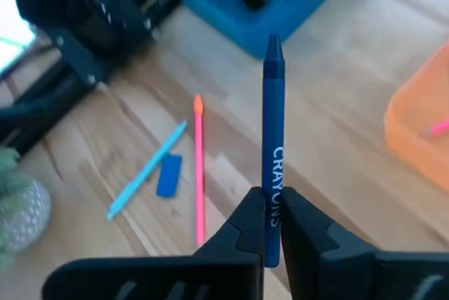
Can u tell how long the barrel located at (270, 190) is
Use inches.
3 inches
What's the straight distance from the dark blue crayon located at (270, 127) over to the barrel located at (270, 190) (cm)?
2 centimetres
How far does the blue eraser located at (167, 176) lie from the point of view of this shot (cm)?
32 centimetres
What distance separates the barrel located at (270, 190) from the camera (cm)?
10 centimetres
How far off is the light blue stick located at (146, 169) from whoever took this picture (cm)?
33 centimetres
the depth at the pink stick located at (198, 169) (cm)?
31 centimetres
